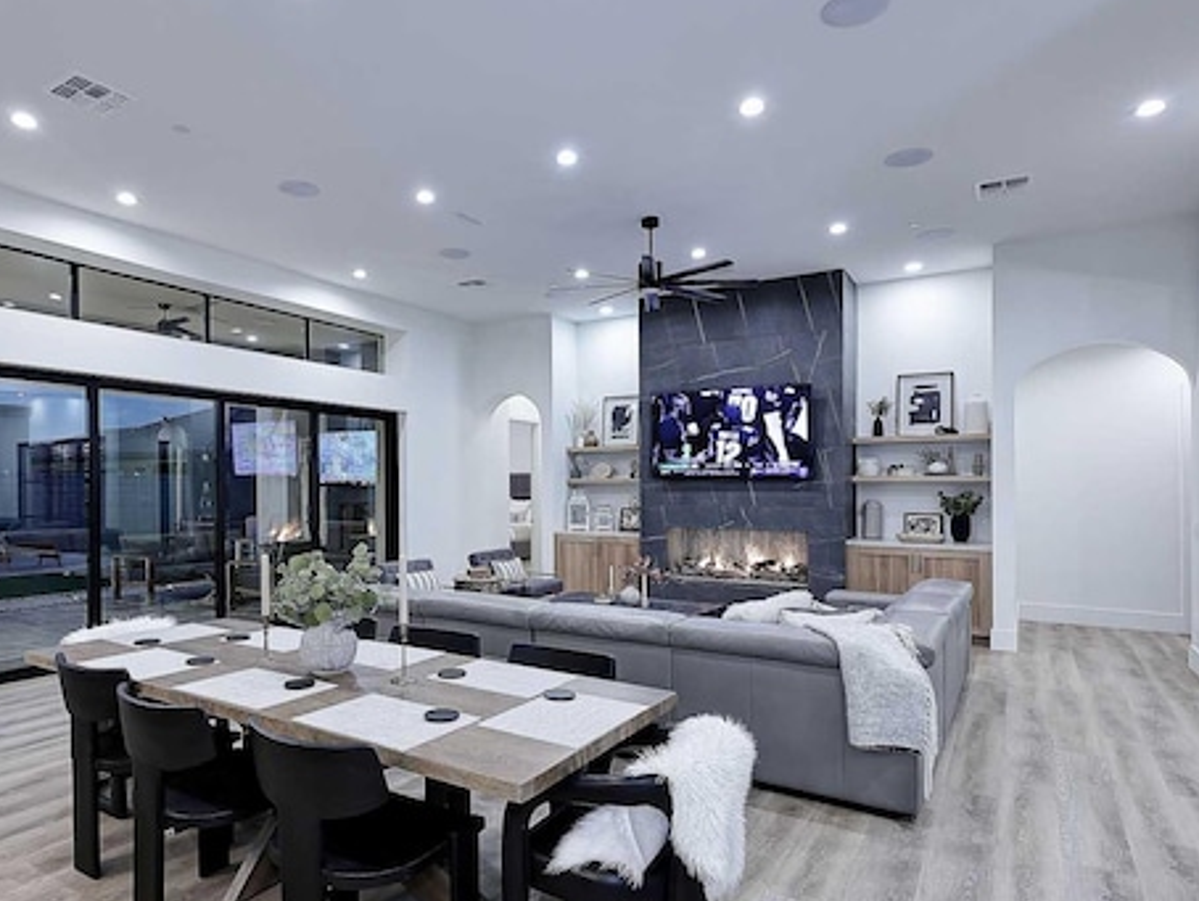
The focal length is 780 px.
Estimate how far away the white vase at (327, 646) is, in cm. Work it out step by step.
Opposite edges: (298, 649), (357, 649)
True size ≈ 22.6 cm
Size in pixels = 357 − 298 = 59 px
Distance = focal length × true size / size in pixels = 780 × 22.6 / 59 = 298.8 cm
